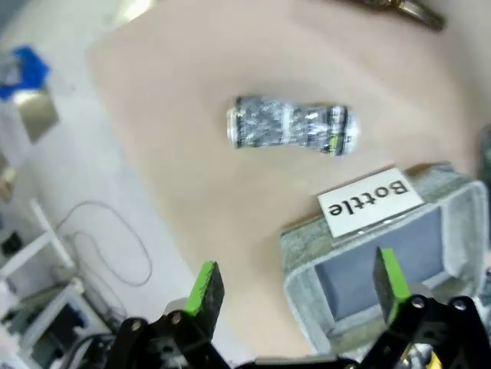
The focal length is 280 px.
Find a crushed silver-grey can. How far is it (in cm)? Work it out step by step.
Pixel: (261, 121)
Edge pixels: (228, 120), (358, 130)
Apparent size = √((358 - 228)² + (130 - 120)²) = 130 px
Real size ≈ 13.3 cm
Depth = focal length × real size / apparent size = 280 × 13.3 / 130 = 28.6 cm
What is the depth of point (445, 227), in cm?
34.5
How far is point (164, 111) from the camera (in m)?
0.321
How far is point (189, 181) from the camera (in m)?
0.347
